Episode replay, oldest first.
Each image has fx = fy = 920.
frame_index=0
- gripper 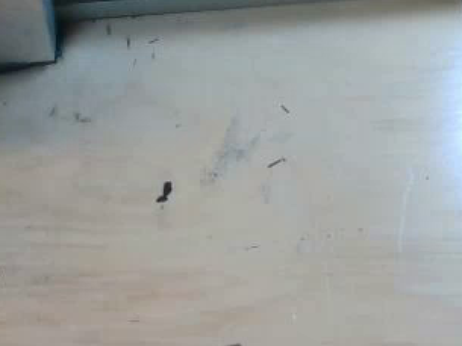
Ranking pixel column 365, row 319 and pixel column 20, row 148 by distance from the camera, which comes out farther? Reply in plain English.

Of pixel column 365, row 319 and pixel column 20, row 148, the more distant from the viewpoint is pixel column 20, row 148.

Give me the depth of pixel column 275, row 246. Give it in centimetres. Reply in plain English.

The estimated depth of pixel column 275, row 246 from the camera is 41.5 centimetres.

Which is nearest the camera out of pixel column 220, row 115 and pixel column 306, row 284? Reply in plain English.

Looking at pixel column 220, row 115 and pixel column 306, row 284, what sits nearer the lens is pixel column 306, row 284.

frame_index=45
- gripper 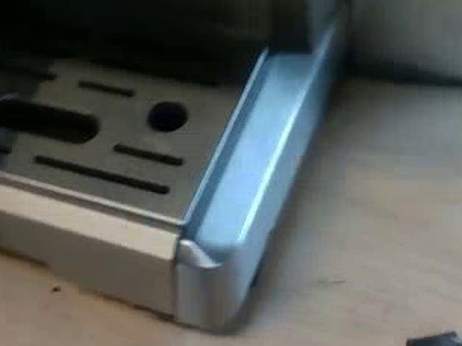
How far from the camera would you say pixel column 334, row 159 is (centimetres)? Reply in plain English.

Pixel column 334, row 159 has a depth from the camera of 46.6 centimetres.

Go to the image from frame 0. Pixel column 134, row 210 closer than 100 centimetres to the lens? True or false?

true

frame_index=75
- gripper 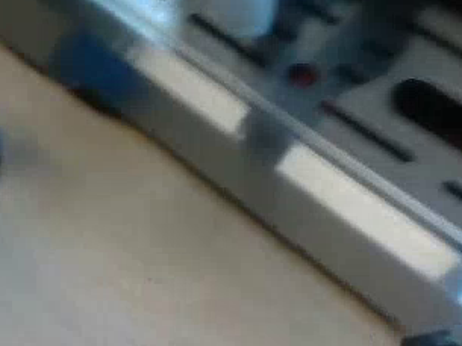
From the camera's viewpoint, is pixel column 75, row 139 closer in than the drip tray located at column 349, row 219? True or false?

false

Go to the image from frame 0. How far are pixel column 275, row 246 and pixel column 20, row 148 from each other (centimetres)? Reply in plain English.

The estimated distance from pixel column 20, row 148 to pixel column 275, row 246 is 14.1 centimetres.

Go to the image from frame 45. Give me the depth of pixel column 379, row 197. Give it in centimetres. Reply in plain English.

Pixel column 379, row 197 has a depth from the camera of 45.0 centimetres.

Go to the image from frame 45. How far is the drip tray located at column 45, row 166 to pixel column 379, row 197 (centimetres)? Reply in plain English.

The Euclidean distance from the drip tray located at column 45, row 166 to pixel column 379, row 197 measures 15.9 centimetres.

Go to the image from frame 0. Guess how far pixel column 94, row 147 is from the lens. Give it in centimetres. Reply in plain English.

Pixel column 94, row 147 sits 45.9 centimetres from the camera.

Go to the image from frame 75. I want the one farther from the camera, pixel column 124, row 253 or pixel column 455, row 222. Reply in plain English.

As for pixel column 124, row 253 and pixel column 455, row 222, the farther away is pixel column 124, row 253.

